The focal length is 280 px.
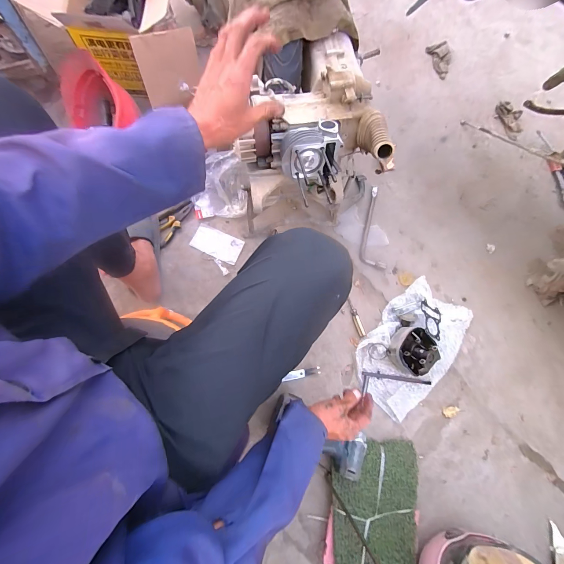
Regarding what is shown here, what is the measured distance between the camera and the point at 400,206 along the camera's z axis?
0.896 m

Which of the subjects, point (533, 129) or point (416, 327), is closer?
point (416, 327)

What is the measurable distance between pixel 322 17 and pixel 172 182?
1.734ft

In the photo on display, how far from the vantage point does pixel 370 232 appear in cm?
87.1

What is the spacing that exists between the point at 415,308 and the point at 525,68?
0.952 metres

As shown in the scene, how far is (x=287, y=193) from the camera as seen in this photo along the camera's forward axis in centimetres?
71.4

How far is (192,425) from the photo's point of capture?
349 mm

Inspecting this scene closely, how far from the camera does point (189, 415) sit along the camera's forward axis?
1.145 feet

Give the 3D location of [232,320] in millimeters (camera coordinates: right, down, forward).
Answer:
(-60, 47, 342)

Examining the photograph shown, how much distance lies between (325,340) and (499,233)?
2.153 ft

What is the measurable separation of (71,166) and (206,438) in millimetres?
352

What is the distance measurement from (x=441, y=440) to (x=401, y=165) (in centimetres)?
81.8

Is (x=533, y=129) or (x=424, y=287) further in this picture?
(x=533, y=129)

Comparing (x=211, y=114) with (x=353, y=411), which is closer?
(x=211, y=114)

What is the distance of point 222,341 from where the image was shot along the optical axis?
1.128 ft

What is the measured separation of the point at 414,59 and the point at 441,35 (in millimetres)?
151

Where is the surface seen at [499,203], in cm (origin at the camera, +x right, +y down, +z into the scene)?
(70.0, -25.1, 91.3)

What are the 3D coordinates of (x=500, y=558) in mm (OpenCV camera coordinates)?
(485, 612, 630)

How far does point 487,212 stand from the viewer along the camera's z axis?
35.80 inches

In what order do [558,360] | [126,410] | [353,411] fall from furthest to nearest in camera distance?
[558,360], [353,411], [126,410]

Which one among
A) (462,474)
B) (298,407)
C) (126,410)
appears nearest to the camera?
(126,410)

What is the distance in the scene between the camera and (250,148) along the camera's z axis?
0.610m

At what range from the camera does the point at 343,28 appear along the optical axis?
655 millimetres
